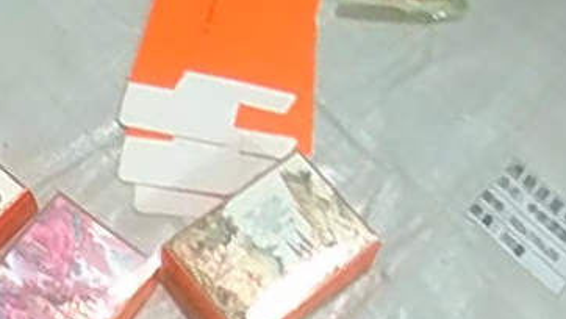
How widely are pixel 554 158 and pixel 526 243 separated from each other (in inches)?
3.19

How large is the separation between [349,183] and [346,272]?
0.088 metres

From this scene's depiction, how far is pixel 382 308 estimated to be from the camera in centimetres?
70.8

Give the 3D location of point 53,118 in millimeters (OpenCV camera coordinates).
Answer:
(-196, -36, 763)

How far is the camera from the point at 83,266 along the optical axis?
0.656 m

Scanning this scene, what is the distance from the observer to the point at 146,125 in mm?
760

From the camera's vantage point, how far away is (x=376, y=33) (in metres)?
0.821

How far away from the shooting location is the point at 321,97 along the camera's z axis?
2.588ft

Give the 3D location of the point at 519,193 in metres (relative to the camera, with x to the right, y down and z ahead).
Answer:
(0.190, 0.028, 0.762)

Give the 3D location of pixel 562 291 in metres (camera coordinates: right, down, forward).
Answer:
(0.215, 0.103, 0.731)

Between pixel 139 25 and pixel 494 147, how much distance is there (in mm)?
320

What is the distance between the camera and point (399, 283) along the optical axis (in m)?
0.716

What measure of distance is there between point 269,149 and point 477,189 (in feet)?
0.560

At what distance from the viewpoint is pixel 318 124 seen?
0.779m

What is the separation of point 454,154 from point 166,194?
0.786ft

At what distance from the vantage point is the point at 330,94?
792 millimetres

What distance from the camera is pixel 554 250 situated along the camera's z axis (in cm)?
74.6
